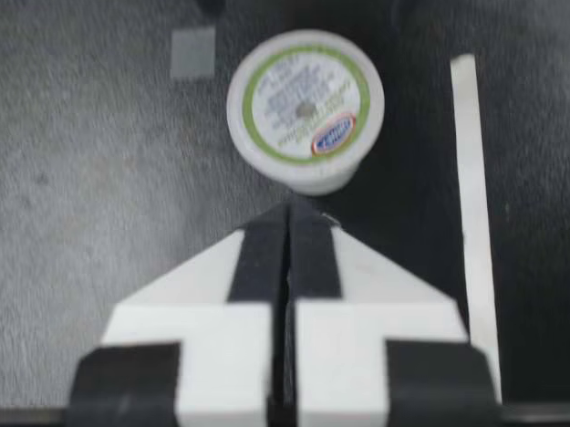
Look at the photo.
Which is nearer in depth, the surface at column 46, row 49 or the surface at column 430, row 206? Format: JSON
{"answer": "surface at column 430, row 206"}
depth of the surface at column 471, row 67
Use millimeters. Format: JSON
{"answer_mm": 221}
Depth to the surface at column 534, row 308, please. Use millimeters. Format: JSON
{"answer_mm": 197}
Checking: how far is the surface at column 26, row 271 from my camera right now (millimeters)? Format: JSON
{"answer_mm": 224}
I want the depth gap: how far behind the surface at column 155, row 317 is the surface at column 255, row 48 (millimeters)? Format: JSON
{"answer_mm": 165}
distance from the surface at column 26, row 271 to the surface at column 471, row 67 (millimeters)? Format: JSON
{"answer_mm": 188}
